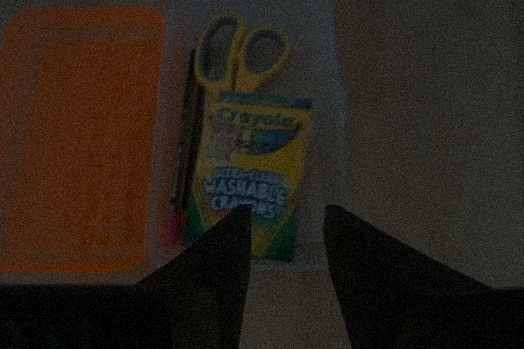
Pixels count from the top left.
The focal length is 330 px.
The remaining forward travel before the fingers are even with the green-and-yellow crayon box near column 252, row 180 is 9.8cm.
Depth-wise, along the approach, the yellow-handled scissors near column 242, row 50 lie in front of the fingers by 19.3cm.
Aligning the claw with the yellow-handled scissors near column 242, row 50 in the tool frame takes 2.3cm left and 5.3cm up.
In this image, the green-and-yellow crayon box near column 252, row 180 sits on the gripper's left.
